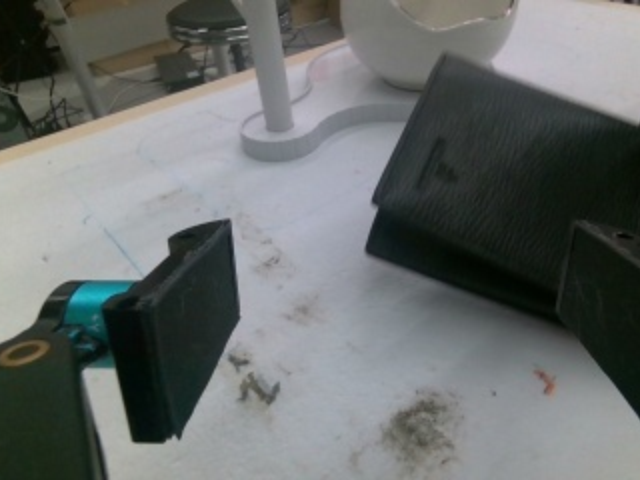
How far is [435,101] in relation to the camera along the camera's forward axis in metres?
0.202

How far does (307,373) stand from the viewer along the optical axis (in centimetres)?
18.0

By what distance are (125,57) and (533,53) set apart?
233.5 cm

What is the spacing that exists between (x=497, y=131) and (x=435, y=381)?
0.115 metres

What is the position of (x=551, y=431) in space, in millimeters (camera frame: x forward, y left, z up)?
(150, -84, -70)

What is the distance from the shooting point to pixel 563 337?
0.588 feet

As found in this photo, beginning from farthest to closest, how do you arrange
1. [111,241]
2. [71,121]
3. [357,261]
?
[71,121], [111,241], [357,261]

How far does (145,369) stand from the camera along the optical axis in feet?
0.232

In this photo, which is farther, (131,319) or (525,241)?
(525,241)

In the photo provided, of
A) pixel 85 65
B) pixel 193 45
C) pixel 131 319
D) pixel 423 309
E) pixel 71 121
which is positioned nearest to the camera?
pixel 131 319

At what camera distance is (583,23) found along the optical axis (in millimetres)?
498

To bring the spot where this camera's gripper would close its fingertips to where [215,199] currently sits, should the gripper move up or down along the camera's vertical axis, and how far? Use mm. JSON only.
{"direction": "up", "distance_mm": 33}

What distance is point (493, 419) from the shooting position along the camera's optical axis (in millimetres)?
156

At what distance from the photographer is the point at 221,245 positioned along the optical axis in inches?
3.86

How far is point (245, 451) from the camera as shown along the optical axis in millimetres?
159

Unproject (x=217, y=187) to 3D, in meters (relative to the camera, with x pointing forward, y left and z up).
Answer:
(0.291, 0.066, 0.035)

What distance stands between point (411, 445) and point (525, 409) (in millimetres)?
46

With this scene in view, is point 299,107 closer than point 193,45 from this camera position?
Yes

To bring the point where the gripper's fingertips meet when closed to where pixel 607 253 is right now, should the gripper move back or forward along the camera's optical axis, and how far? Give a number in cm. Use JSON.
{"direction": "back", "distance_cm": 3.3}

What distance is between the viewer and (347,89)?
1.195 feet

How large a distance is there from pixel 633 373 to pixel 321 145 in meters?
0.273

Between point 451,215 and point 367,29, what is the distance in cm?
19.8

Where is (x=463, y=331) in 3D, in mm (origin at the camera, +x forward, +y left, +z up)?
(187, -64, -40)

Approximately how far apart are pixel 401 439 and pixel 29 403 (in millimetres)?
129

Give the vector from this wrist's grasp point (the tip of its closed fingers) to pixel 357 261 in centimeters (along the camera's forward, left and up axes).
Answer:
(11.5, 0.0, -0.4)

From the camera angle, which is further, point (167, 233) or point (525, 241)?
point (167, 233)

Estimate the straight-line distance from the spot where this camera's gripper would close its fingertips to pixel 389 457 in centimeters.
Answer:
8.0
